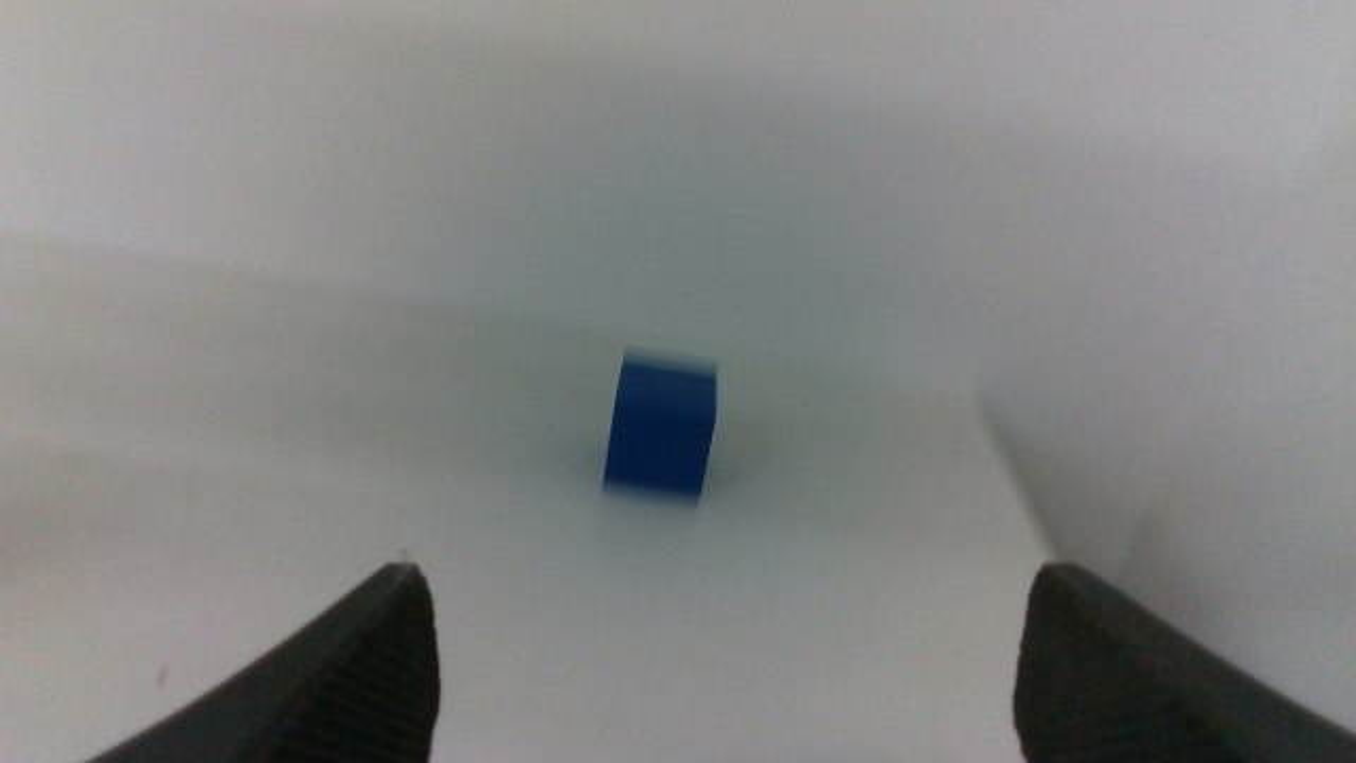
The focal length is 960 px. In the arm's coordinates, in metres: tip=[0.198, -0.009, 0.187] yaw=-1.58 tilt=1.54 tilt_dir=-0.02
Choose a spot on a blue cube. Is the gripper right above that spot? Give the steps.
Blue cube: at (659, 424)
Where the gripper would land: below the picture
Error right in the picture ≈ 0.003 m
Error up in the picture ≈ 0.331 m
Picture right, in the arm's axes = (cos(yaw), sin(yaw)) = (cos(-1.58), sin(-1.58)) = (-0.009, -1.000)
Picture up, in the arm's axes = (-sin(yaw), cos(yaw)) = (1.000, -0.009)
Move = error right · picture right + error up · picture up = 0.003 · (-0.009, -1.000) + 0.331 · (1.000, -0.009) = (0.331, -0.006) m
Goal = tip + move = (0.198, -0.009) + (0.331, -0.006) = (0.529, -0.015) m
Length of the move = √(0.331² + (-0.006)²) = 0.331 m
Lined up (within 0.02 m)? 0.331 ≥ 0.02, so no
